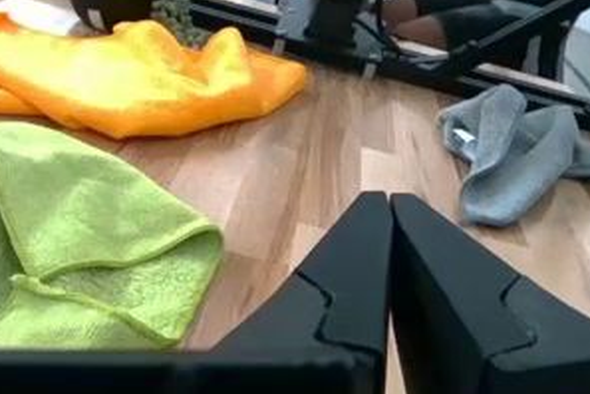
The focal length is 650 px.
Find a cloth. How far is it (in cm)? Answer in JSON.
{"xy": [523, 148], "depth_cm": 57.8}
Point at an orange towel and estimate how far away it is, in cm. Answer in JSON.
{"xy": [126, 84], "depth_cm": 50.1}
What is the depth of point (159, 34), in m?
0.585
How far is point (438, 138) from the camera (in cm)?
63.0
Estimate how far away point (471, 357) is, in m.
0.061
